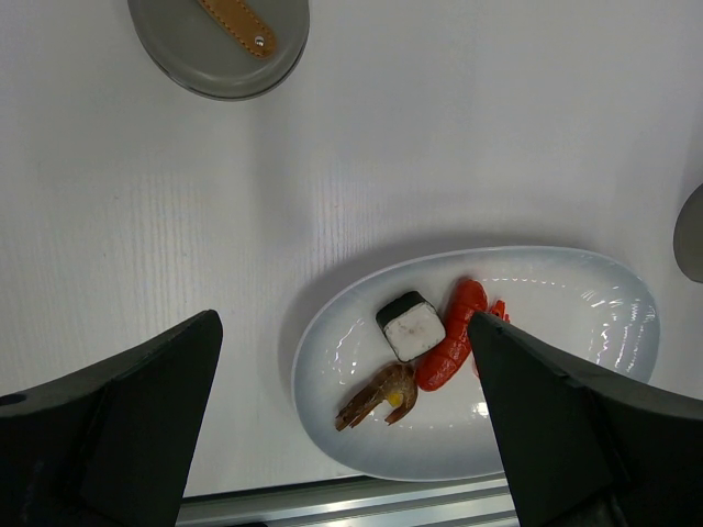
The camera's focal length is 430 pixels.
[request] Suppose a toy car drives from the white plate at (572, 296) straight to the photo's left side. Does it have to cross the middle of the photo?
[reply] Yes
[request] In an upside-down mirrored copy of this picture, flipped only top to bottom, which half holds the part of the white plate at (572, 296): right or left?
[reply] Right
